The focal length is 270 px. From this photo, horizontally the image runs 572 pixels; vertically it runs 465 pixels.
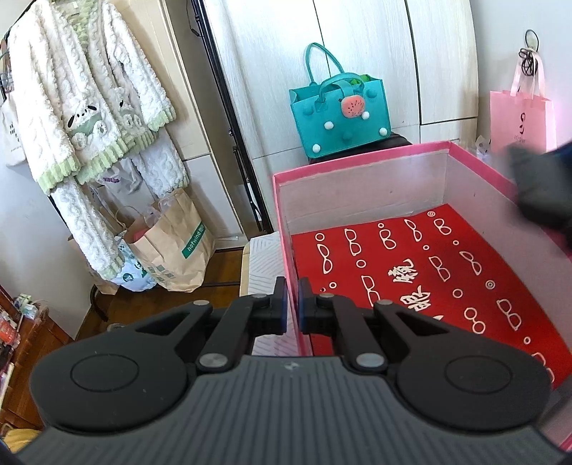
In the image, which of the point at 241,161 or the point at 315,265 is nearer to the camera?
the point at 315,265

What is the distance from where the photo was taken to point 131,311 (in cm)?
116.4

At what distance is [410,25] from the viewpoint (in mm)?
731

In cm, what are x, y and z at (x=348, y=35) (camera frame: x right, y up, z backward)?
(20.4, 65.3, -76.1)

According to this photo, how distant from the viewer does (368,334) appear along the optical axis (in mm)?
71

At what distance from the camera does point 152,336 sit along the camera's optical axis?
6.4cm

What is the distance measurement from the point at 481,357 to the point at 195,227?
1.080 metres

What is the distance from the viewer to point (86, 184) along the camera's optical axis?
64.0 centimetres

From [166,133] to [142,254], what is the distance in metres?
0.487

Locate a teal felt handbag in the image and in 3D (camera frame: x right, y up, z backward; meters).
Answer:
(340, 114), at (0.152, 0.320, -0.754)

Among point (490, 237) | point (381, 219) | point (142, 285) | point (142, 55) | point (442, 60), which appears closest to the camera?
point (490, 237)

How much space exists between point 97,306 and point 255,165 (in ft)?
3.754

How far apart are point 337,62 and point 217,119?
0.590 m

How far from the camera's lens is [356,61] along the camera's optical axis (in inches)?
32.29

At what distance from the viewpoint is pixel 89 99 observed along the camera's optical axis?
0.539 metres

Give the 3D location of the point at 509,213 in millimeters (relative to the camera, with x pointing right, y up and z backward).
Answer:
(197, 7, -180)

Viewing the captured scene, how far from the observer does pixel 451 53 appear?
792 mm

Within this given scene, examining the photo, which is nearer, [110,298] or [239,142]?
[239,142]
